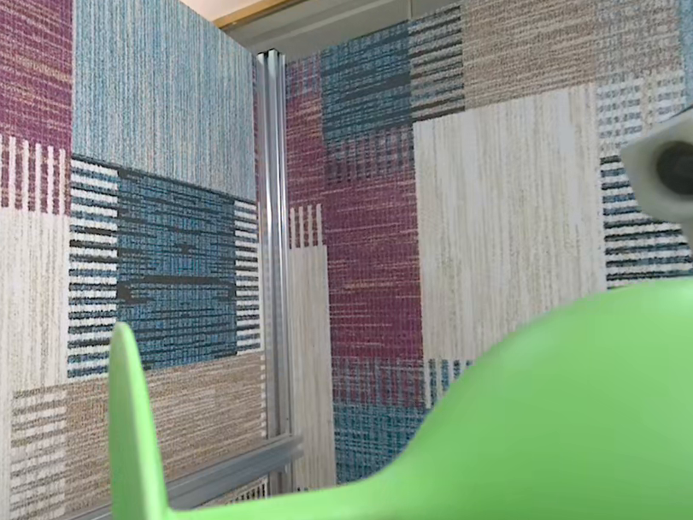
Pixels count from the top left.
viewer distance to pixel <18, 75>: 47 centimetres.
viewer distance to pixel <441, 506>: 11 centimetres.
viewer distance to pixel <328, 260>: 90 centimetres.
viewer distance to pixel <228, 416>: 79 centimetres.
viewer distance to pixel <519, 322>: 80 centimetres.
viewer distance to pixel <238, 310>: 83 centimetres.
